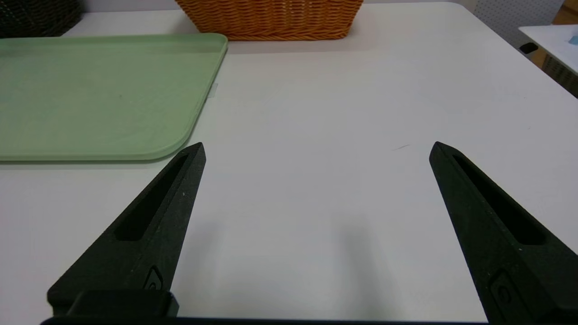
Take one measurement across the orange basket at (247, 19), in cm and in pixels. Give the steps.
Physical size ≈ 23.1 cm
Edge pixels: (191, 20), (352, 20)
Apparent size = 352 - 191 = 161 px
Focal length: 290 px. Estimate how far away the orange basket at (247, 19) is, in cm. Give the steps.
Depth = focal length * physical size / apparent size = 290 * 23.1 / 161 = 41.6 cm
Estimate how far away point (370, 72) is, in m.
0.36
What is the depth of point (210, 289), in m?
0.18
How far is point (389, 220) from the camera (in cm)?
21.0
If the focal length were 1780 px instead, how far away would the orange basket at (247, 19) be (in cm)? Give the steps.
Depth = focal length * physical size / apparent size = 1780 * 23.1 / 161 = 255.4 cm
